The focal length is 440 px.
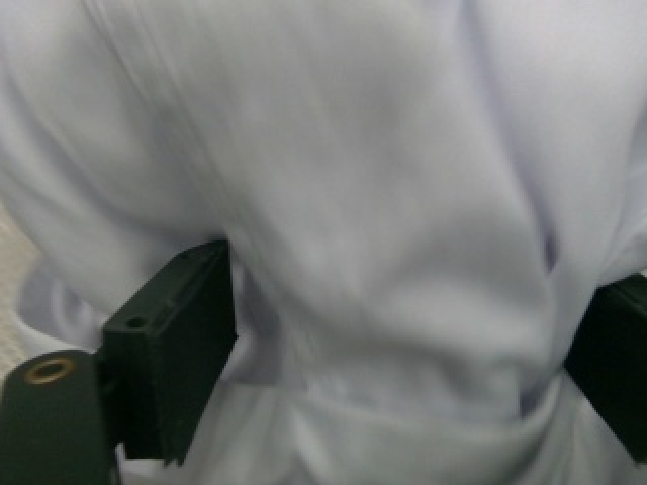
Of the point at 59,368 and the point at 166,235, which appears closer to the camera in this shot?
the point at 59,368

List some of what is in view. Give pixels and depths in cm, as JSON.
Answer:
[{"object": "garment", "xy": [368, 203], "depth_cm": 7.0}]

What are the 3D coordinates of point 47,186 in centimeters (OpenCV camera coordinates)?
(-5.5, -1.1, 9.0)

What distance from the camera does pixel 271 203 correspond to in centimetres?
7.3

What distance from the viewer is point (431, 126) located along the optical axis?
65 millimetres

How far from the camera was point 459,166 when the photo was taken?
65 millimetres

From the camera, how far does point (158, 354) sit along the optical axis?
67mm

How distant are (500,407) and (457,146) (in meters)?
0.045

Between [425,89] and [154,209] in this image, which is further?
[154,209]

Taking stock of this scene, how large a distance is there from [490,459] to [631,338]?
3.2cm

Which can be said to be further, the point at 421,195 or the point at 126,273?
the point at 126,273

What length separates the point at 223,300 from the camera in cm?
9.2

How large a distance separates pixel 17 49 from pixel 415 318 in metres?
0.084

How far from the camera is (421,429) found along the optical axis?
75 millimetres

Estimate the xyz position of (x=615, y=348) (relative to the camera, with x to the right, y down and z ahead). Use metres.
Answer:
(0.051, 0.019, 0.074)

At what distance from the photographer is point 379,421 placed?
0.076 m

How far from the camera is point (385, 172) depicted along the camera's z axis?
0.068m

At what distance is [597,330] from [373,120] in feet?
0.187
